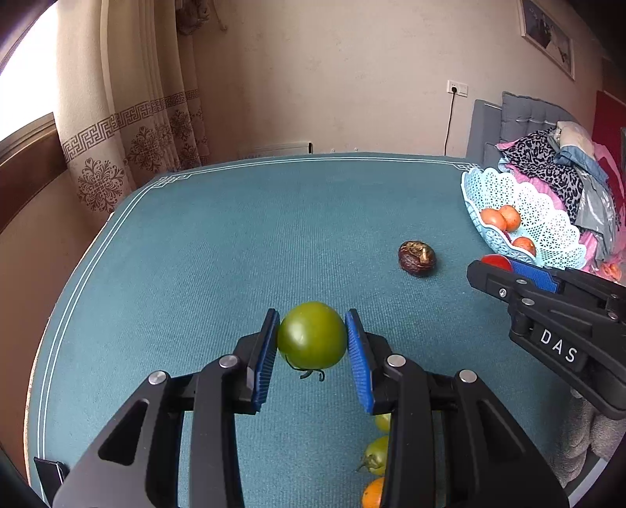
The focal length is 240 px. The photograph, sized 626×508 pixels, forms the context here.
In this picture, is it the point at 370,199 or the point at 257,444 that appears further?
the point at 370,199

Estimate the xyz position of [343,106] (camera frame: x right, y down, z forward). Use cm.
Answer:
(19.1, -84.8, 116.5)

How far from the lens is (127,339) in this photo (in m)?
0.172

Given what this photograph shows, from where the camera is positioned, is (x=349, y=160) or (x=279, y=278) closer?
(x=279, y=278)

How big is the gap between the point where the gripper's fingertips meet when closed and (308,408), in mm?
72

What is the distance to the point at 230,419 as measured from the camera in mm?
53

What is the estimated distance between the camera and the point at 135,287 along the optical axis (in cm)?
21.5

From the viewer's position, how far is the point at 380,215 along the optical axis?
29.8cm

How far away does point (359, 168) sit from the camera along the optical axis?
1.335 feet

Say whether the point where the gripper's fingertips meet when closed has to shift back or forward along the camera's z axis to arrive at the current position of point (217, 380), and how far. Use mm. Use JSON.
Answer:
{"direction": "back", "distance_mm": 66}

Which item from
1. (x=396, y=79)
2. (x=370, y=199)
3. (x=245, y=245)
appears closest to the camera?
(x=245, y=245)

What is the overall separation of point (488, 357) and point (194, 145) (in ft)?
3.711

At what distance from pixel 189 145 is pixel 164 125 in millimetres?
200

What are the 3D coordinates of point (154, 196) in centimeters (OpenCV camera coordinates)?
(-28.0, -10.8, 35.8)

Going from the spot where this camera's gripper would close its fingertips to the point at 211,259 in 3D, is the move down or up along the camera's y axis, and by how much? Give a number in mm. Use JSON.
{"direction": "up", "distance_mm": 31}

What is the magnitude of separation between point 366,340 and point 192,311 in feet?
0.561

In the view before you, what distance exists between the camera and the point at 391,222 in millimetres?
289

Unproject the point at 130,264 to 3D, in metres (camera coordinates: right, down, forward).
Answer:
(-0.223, 0.010, 0.240)

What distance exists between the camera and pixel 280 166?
0.417 meters

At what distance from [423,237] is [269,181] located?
0.248 m

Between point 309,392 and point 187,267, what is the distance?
0.177 meters

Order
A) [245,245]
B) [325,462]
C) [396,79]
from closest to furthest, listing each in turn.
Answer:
[325,462] → [245,245] → [396,79]

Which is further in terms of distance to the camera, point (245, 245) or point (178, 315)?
point (245, 245)

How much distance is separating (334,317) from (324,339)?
1.2cm

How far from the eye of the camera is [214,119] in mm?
1121

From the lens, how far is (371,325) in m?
0.189

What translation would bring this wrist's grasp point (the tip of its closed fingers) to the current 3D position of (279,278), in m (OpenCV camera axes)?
(-0.029, -0.014, 0.097)
